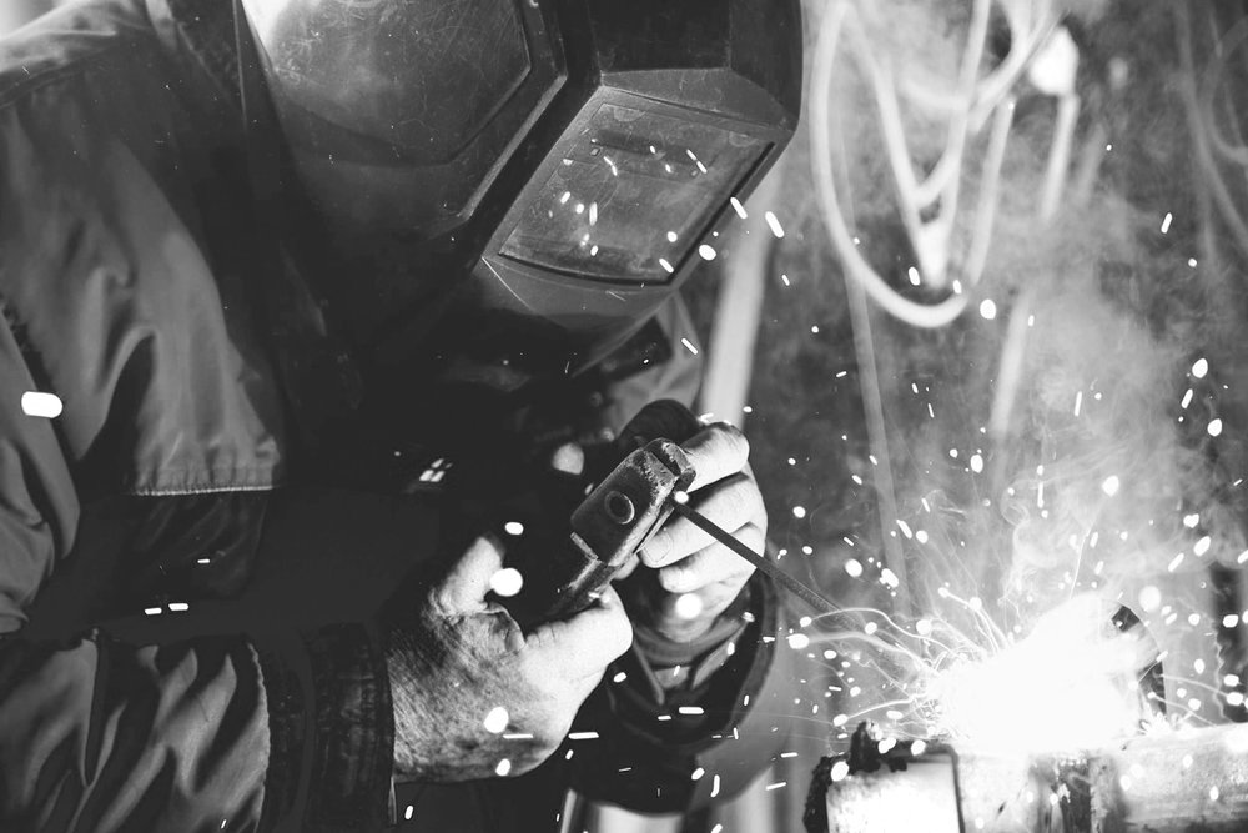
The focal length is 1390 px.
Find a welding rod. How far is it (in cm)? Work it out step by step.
Location: (750, 555)
Opposite edges: (672, 498), (839, 612)
Apparent span = sqrt((839 - 672)^2 + (612 - 498)^2) = 202 px
Real span ≈ 11.0 cm
Depth = focal length * real span / apparent span = 1390 * 11.0 / 202 = 75.7 cm
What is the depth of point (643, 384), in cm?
94.9
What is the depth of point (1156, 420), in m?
1.143
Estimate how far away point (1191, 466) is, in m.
1.128
